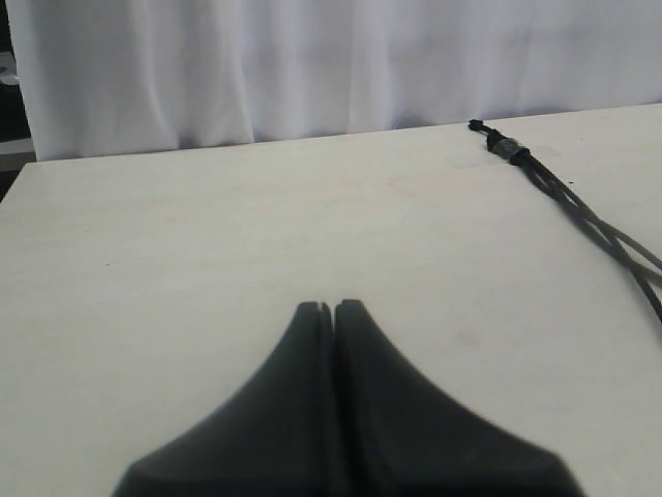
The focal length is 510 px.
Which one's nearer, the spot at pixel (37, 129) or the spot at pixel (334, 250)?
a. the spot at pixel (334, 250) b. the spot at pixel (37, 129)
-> a. the spot at pixel (334, 250)
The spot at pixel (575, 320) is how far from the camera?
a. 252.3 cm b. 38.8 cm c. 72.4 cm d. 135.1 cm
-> b. 38.8 cm
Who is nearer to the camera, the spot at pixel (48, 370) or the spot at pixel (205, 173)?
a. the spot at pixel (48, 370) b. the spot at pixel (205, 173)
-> a. the spot at pixel (48, 370)
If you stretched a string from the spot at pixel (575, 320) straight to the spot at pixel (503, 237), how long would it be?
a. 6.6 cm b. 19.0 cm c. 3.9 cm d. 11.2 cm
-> d. 11.2 cm
